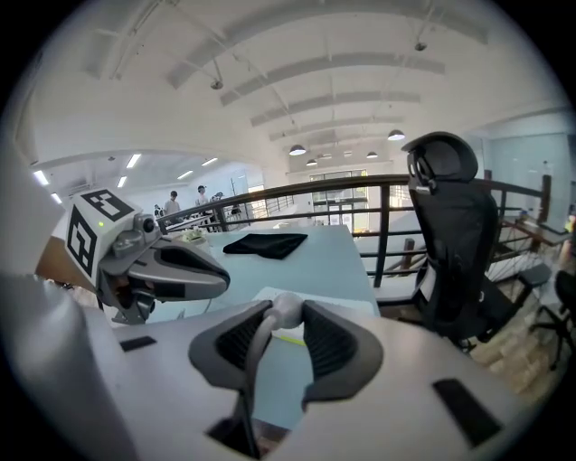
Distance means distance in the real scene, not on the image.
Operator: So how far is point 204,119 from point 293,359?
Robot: Around 4489 millimeters
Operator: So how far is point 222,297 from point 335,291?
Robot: Around 278 millimeters
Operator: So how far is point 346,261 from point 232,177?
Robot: Around 6196 millimeters
